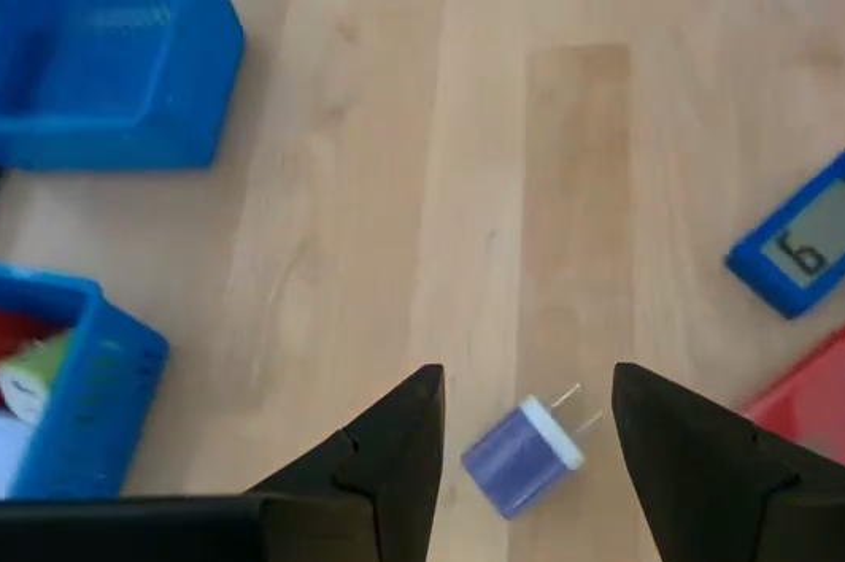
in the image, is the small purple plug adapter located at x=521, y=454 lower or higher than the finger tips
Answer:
lower
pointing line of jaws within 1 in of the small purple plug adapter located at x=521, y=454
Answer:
no
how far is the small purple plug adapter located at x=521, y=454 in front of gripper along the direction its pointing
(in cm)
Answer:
4.4 cm
